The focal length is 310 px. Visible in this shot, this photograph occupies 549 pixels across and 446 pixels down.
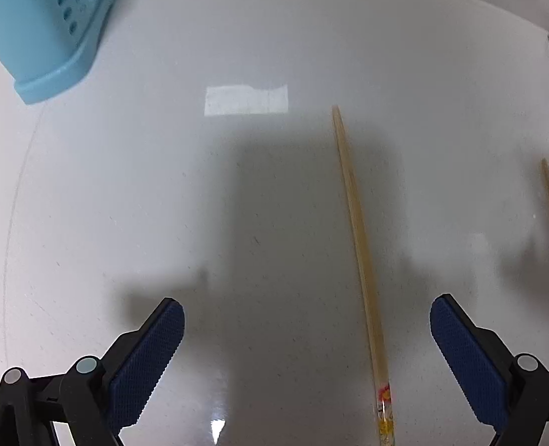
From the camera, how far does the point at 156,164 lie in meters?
0.176

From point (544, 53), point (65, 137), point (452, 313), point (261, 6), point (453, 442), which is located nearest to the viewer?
point (452, 313)

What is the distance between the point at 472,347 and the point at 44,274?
0.716ft

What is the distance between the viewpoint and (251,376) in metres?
0.142

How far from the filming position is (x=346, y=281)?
6.23 inches

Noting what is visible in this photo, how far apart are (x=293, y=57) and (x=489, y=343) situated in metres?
0.216

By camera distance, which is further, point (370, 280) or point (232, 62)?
point (232, 62)

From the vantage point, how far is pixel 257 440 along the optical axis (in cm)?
13.1

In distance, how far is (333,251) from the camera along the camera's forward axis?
0.535 feet

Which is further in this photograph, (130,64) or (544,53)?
(544,53)

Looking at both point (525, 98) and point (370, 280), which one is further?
point (525, 98)

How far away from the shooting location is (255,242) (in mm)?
163

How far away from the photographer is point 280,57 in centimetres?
20.5

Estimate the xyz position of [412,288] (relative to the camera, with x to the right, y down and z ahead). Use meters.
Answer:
(0.077, 0.037, 0.158)

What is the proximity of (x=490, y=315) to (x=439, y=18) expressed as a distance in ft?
0.974

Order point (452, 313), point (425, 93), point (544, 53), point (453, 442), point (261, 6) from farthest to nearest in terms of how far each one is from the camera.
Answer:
1. point (544, 53)
2. point (261, 6)
3. point (425, 93)
4. point (453, 442)
5. point (452, 313)

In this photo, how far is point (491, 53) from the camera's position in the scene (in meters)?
0.231

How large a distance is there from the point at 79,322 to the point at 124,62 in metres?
0.193

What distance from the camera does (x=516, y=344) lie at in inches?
5.73

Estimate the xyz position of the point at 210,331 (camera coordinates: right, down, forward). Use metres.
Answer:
(-0.033, 0.055, 0.148)

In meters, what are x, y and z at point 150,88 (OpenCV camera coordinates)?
(-0.091, -0.095, 0.194)

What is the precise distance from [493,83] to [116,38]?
351 millimetres

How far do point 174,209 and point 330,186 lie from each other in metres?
0.090
